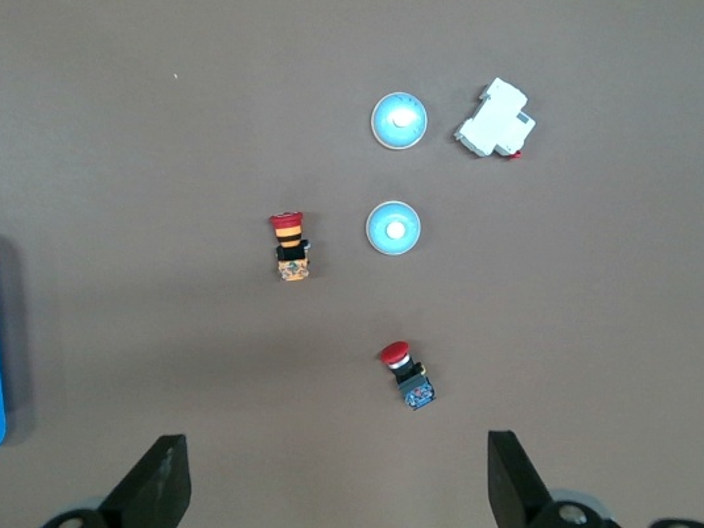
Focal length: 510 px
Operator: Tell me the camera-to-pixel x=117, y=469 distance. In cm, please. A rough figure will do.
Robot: 66
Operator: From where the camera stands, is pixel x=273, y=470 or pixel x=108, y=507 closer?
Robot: pixel x=108, y=507
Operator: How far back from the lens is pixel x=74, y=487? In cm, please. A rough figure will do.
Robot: 66
